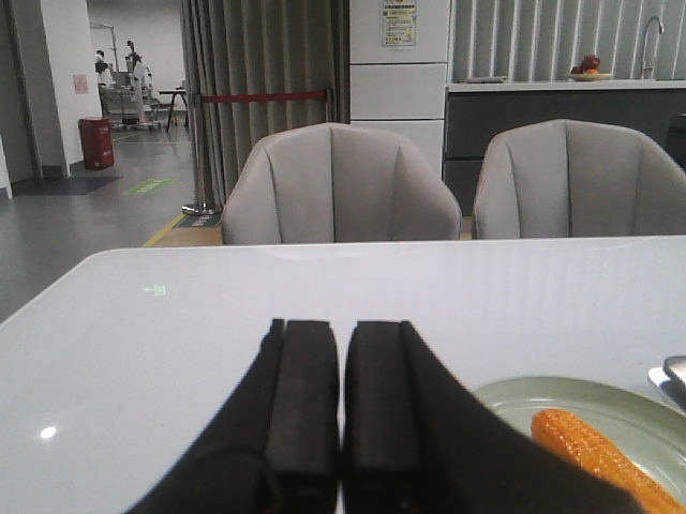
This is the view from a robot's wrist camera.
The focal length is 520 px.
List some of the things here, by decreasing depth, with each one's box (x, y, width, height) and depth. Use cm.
beige upholstered chair: [474, 120, 212, 119], 117.8 cm
beige upholstered chair: [222, 123, 239, 121], 116.2 cm
light green plate: [475, 377, 211, 127], 39.6 cm
orange bumpy vegetable: [532, 409, 154, 105], 35.8 cm

